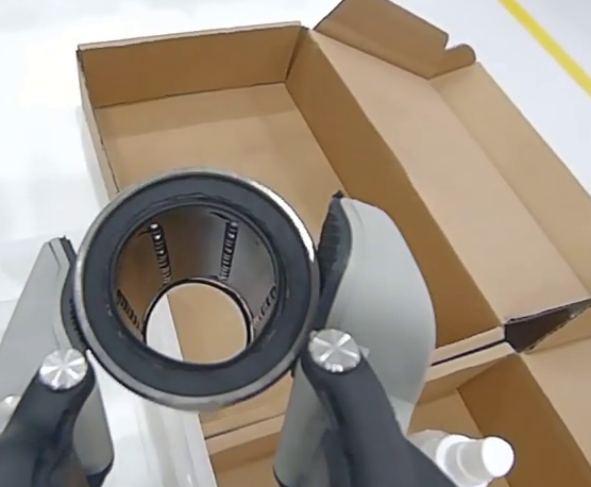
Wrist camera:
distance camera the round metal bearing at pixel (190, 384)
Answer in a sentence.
It's roughly 10.0 centimeters from the lens.
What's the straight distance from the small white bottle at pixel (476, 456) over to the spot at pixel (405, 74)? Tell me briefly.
Roughly 43.4 centimeters in a straight line.
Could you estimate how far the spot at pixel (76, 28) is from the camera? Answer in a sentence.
The camera is 49.8 centimeters from the spot at pixel (76, 28).
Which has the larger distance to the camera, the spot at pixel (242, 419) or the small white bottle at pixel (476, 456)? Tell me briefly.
the spot at pixel (242, 419)
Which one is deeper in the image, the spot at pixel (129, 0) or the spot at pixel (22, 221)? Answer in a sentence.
The spot at pixel (129, 0) is more distant.
